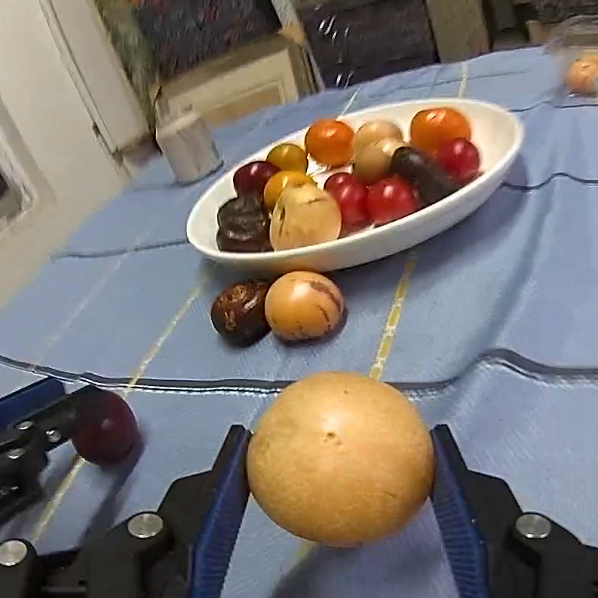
width of the large tan round fruit at [338, 451]: 4.4 centimeters
distance between the white plate at [497, 130] and the yellow-orange round fruit at [329, 138]: 14.2 centimeters
deeper object, the white plate vs the large tan round fruit at [338, 451]: the white plate
